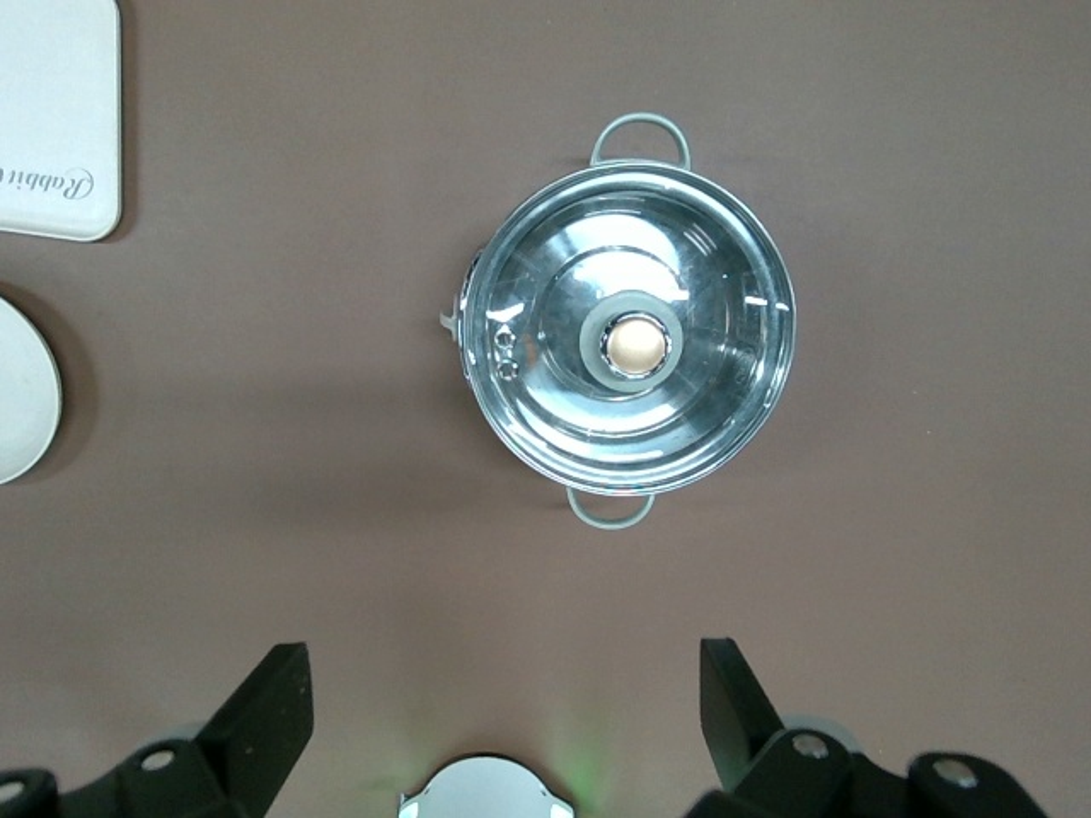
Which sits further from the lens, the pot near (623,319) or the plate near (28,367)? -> The plate
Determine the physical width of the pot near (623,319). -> About 23.9 centimetres
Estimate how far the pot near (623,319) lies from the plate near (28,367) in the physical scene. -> About 55.5 centimetres
